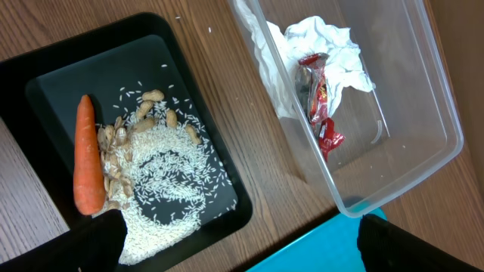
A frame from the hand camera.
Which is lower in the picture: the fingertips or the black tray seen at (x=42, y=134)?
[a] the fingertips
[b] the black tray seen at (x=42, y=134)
[a] the fingertips
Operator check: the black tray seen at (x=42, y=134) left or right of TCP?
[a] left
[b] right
[a] left
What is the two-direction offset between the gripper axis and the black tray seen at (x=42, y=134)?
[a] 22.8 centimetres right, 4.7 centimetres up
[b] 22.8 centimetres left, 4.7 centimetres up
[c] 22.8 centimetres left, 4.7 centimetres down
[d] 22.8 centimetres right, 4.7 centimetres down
[c] 22.8 centimetres left, 4.7 centimetres down
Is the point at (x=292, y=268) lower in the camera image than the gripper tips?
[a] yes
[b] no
[a] yes
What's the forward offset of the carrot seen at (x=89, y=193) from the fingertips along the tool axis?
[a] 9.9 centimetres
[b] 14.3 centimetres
[b] 14.3 centimetres
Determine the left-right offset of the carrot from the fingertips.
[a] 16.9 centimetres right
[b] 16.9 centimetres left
[b] 16.9 centimetres left
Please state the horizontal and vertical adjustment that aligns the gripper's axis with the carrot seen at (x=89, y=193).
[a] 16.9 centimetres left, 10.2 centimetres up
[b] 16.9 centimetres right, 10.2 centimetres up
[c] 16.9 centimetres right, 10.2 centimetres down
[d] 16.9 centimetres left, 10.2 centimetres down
[d] 16.9 centimetres left, 10.2 centimetres down
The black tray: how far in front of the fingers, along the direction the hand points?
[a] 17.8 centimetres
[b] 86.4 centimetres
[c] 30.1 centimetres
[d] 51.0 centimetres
[a] 17.8 centimetres
